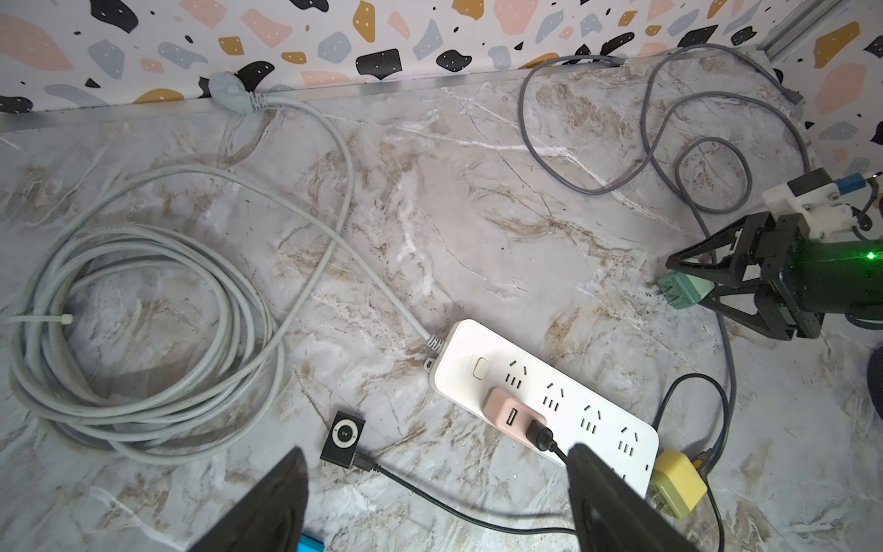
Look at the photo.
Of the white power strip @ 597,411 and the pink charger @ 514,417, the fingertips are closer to the pink charger.
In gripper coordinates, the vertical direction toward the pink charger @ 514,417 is down.
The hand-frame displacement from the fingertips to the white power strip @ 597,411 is 15.9 cm right, 15.2 cm down and 15.9 cm forward.
